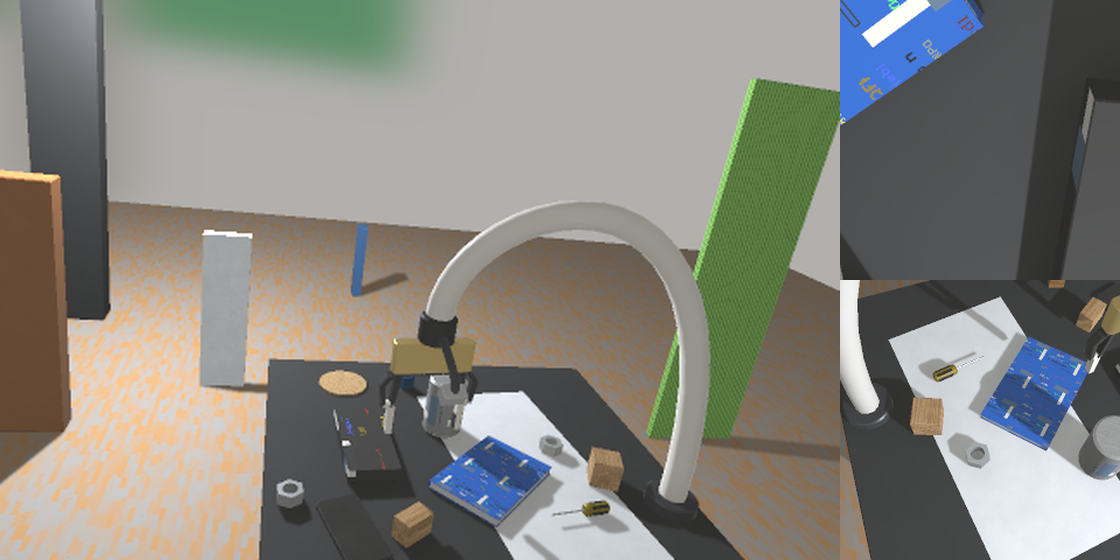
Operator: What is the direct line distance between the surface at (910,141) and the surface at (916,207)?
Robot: The real-world distance between the surface at (910,141) and the surface at (916,207) is approximately 0.035 metres.
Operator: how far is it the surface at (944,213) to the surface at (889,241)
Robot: The distance from the surface at (944,213) to the surface at (889,241) is 0.033 metres.
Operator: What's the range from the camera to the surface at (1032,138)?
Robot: Relative to the camera, the surface at (1032,138) sits at a depth of 0.220 metres.
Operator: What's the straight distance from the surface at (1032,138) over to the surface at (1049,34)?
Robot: Straight-line distance, the surface at (1032,138) to the surface at (1049,34): 0.046 metres.
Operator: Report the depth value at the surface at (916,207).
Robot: From the lens, the surface at (916,207) is about 0.240 metres away.
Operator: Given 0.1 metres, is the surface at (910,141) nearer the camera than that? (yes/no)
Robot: No.
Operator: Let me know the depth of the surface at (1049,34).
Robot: Relative to the camera, the surface at (1049,34) sits at a depth of 0.199 metres.
